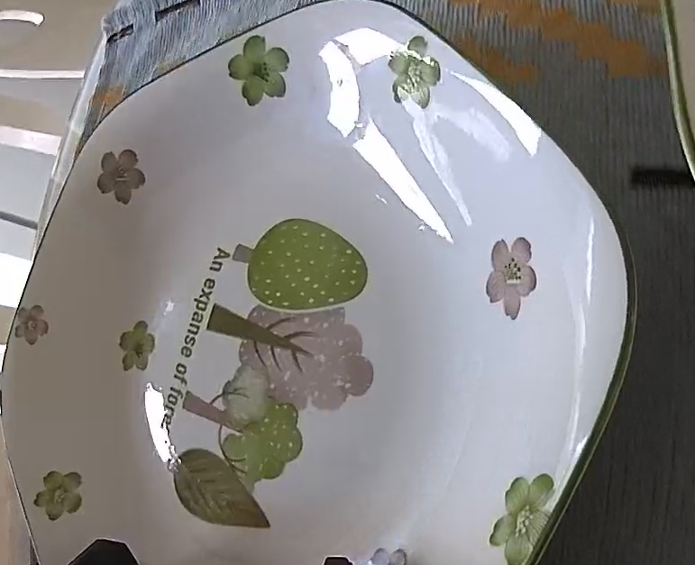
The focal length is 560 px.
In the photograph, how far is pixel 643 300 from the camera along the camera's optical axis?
0.122m

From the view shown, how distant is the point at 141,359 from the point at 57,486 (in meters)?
0.051

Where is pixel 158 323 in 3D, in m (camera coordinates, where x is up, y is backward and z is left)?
(-0.011, -0.175, 0.062)

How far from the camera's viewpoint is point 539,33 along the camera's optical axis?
15.8 centimetres

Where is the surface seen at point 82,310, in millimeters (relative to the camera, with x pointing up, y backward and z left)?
(-5, -174, 90)

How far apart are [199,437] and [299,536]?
4.5cm

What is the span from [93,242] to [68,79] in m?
0.350

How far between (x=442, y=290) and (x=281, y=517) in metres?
0.075

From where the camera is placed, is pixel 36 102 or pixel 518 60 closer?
pixel 518 60

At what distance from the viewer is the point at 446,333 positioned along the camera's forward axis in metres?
0.127

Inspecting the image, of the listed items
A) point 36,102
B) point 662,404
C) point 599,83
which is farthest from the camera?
point 36,102

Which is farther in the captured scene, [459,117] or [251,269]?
[251,269]

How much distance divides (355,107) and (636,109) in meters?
0.077

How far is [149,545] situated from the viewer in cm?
15.3

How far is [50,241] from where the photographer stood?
0.174 meters

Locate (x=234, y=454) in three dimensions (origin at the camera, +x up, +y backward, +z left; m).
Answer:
(-0.048, -0.152, 0.033)

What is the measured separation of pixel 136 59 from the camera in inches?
10.61

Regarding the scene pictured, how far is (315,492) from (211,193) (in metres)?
0.098

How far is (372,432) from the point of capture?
13.4 cm

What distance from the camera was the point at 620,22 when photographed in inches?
5.74

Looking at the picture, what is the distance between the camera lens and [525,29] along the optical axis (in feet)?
0.528

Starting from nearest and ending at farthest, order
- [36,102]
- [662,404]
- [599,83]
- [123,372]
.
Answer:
1. [662,404]
2. [599,83]
3. [123,372]
4. [36,102]
